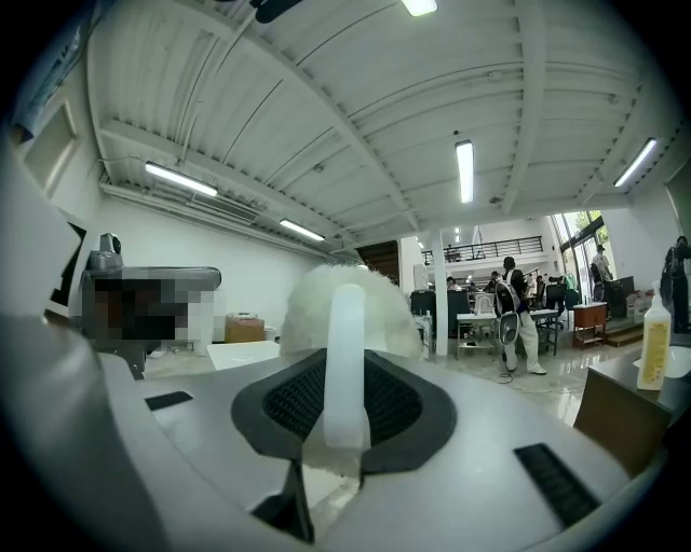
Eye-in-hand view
Input: Which one is less deep in the scene, the spot at pixel (435, 312) or the spot at pixel (357, 240)? Format: JSON
Output: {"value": "spot at pixel (435, 312)"}
Input: How far is it from the spot at pixel (435, 312) over to the spot at pixel (265, 221) (m)? Format: JSON
Output: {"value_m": 4.49}
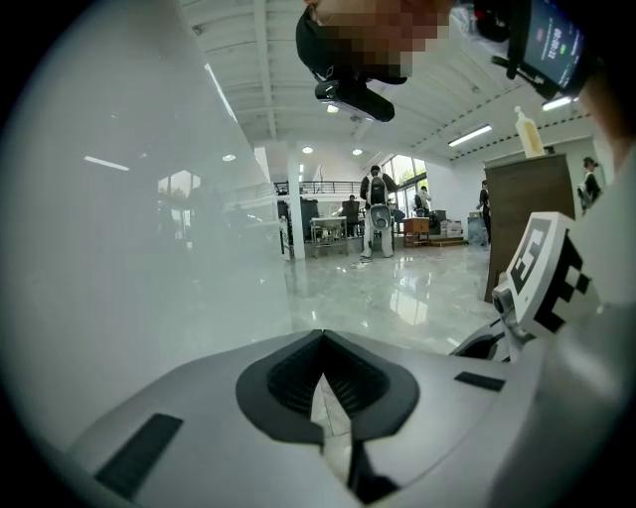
Input: Which one is less deep in the scene, the spot at pixel (442, 215) or the spot at pixel (423, 130)? Format: JSON
Output: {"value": "spot at pixel (423, 130)"}
Input: How far is it from the spot at pixel (436, 242) over to the spot at pixel (358, 219) (m)? Format: JSON
Output: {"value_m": 2.19}
